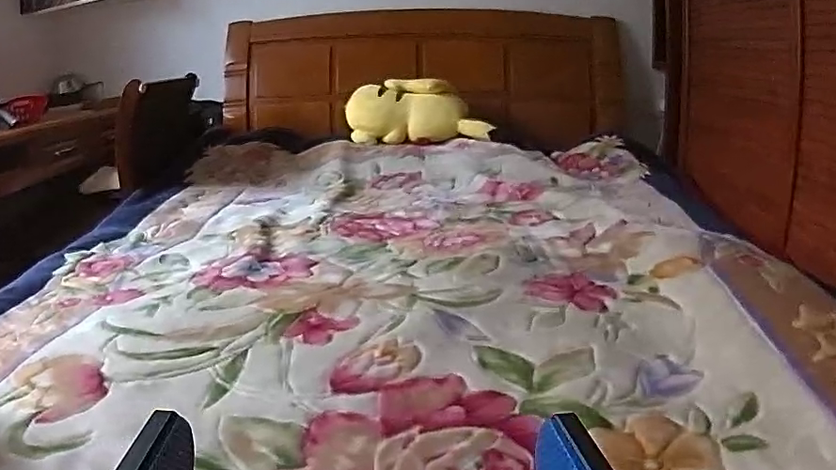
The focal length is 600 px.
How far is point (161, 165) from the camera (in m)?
1.500
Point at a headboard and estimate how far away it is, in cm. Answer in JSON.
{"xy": [538, 73], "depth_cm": 189.1}
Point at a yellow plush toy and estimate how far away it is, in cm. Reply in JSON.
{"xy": [392, 112], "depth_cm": 176.3}
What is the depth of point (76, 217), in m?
1.668
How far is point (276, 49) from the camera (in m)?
1.988
